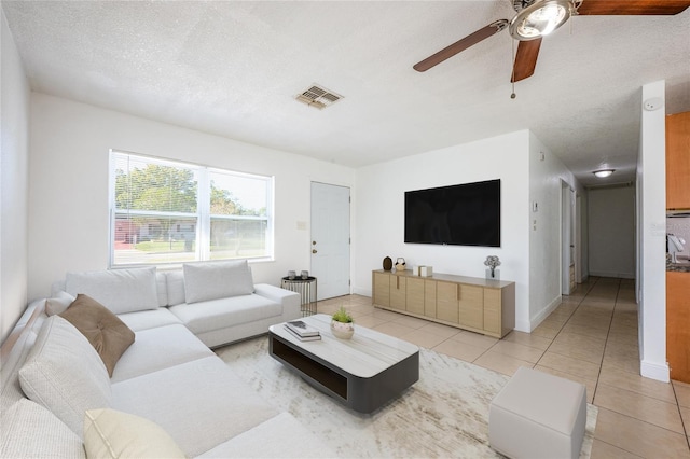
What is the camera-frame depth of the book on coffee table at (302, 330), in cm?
248.0
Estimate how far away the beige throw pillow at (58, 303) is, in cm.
187.5
